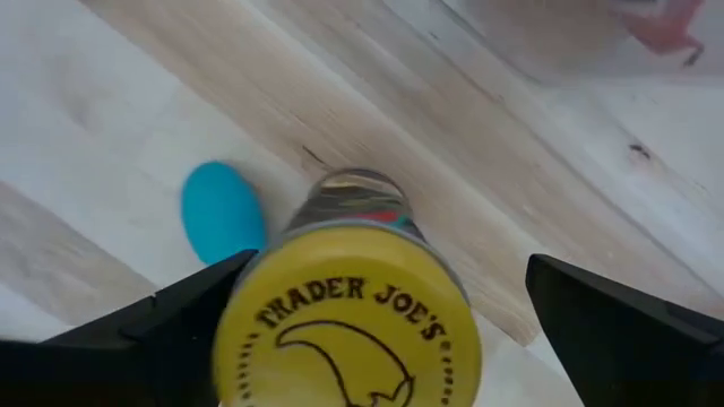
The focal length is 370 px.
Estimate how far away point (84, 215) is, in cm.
17.0
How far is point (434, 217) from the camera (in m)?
0.169
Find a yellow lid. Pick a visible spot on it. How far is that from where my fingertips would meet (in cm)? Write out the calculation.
Where the fingertips would meet: pixel (398, 268), depth ≈ 10.9 cm
Yellow lid: pixel (347, 332), depth ≈ 6.1 cm
Forward = object depth - fingertip depth = 6.1 - 10.9 = -4.8 cm
Right of the fingertips ≈ -1.3 cm
Down from the fingertips ≈ 0.3 cm
Total distance = √(forward² + right² + down²) = √((-4.8)² + (-1.3)² + 0.3²) = 5.0 cm
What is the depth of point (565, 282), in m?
0.088
